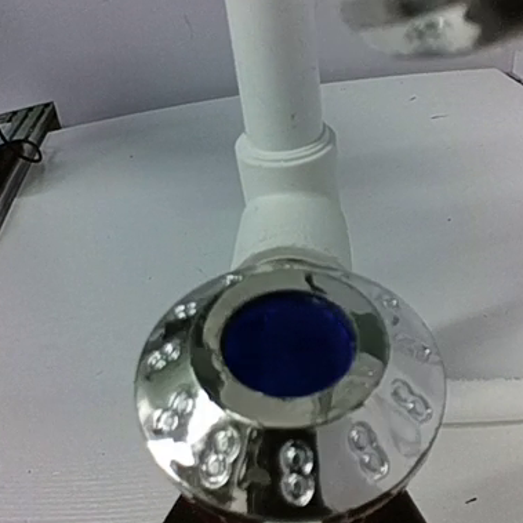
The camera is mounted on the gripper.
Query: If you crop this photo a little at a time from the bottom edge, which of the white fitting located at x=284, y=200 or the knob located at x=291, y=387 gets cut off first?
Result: The knob.
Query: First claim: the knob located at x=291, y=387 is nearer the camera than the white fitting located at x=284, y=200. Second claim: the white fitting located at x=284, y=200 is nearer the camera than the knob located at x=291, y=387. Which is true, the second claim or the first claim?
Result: The first claim.
